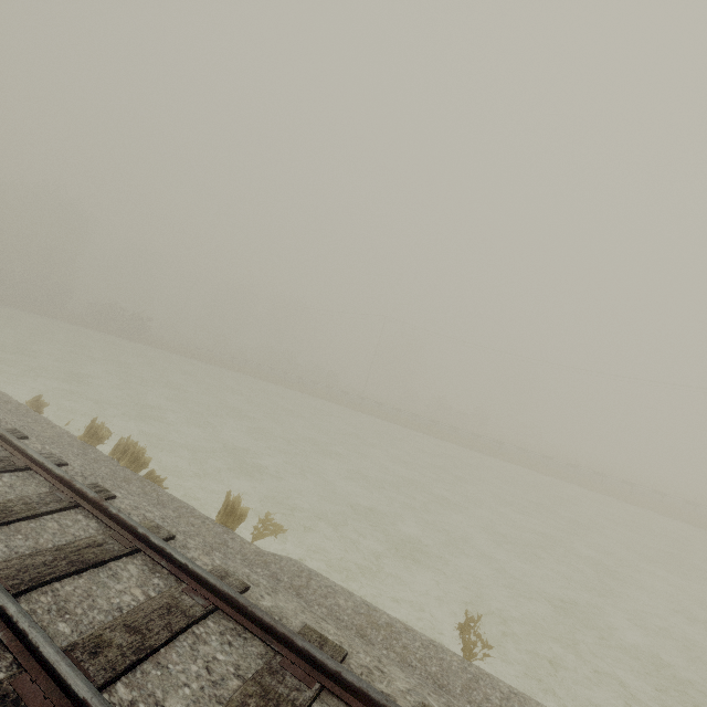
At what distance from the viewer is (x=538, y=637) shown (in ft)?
24.3

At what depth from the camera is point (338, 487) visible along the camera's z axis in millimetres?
12992

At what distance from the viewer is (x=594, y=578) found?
11195mm

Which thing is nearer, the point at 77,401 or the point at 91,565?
the point at 91,565

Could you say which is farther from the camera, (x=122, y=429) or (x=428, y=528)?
(x=122, y=429)

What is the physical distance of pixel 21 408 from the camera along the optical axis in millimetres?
8719

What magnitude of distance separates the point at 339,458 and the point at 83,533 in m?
12.9

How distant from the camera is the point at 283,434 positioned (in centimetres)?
1855

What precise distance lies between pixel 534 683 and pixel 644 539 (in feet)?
53.2

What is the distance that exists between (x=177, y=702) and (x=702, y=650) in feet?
40.2

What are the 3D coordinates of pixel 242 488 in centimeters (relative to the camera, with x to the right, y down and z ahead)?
(-331, 403, 1052)

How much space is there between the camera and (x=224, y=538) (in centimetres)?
568

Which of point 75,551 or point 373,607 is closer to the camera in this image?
point 75,551

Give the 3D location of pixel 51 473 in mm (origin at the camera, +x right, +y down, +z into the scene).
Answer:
(-4774, 1894, 5586)

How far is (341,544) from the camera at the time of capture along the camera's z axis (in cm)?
895

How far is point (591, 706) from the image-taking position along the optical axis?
5.95 meters

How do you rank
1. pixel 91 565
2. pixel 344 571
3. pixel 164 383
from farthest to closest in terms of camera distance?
pixel 164 383, pixel 344 571, pixel 91 565

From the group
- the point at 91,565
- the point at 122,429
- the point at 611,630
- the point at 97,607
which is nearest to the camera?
the point at 97,607

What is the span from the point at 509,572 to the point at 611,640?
97.8 inches

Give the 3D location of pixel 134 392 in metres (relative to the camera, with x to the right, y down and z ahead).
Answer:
(-11.40, 2.04, 18.38)

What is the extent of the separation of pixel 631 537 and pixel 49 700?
2222 centimetres

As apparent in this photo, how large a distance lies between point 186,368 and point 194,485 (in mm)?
24173
